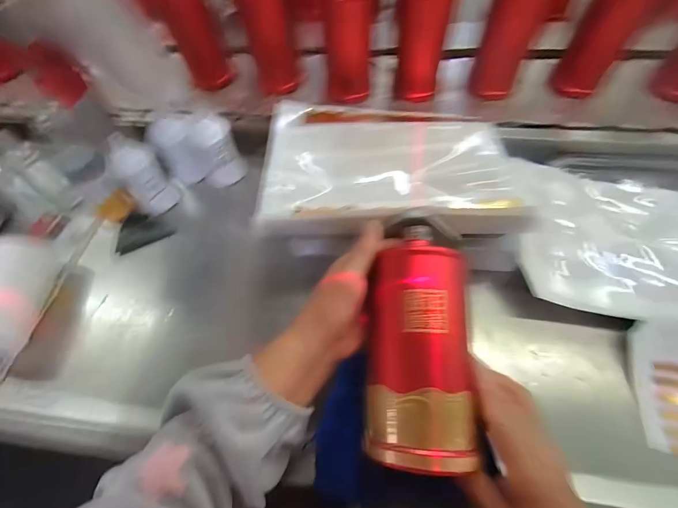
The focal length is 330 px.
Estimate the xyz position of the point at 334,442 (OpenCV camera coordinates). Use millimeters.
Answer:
(-4, 174, 303)

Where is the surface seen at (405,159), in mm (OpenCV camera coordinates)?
(95, -134, 467)

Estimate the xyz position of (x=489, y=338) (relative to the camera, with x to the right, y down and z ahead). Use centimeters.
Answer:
(17.3, 9.7, 37.7)

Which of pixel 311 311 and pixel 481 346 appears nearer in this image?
pixel 311 311

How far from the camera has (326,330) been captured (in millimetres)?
266

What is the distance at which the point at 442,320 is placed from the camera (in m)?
0.248

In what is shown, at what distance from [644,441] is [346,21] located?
0.623 m

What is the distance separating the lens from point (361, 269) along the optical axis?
0.279 m

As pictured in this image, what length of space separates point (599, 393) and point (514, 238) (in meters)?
0.182

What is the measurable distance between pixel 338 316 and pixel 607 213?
0.419 meters

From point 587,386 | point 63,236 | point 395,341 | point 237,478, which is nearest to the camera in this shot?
point 237,478

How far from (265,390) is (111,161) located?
401mm

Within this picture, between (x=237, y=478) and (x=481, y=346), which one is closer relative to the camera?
(x=237, y=478)

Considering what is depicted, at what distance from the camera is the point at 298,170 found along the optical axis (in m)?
0.459

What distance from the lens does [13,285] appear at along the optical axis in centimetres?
41.3

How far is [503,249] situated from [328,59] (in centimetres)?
40.1

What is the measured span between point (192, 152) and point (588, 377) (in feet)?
1.893

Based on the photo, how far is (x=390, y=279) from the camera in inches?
11.09

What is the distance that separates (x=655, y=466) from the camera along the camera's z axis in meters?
0.317

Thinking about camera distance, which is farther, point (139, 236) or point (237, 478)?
point (139, 236)

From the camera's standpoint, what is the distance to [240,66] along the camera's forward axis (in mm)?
624

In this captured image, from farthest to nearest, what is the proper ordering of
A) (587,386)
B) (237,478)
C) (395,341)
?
(587,386)
(395,341)
(237,478)

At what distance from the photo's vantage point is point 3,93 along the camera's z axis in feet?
2.339
